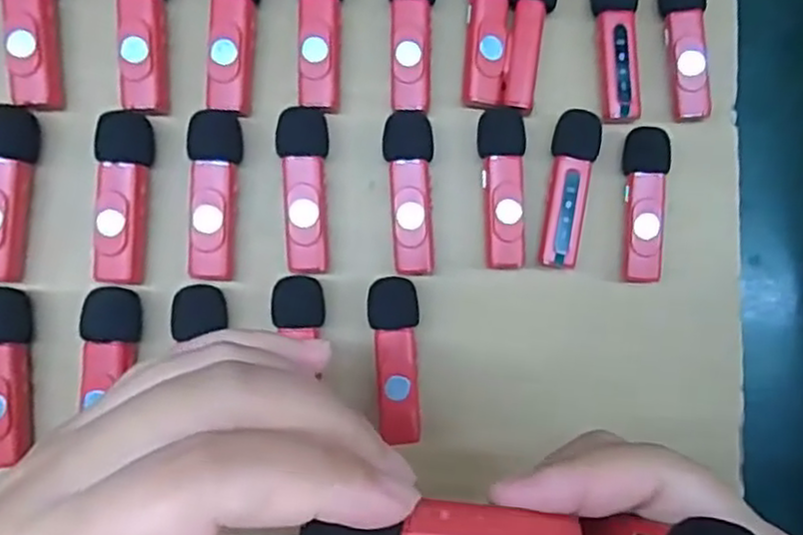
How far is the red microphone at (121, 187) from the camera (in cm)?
26.8
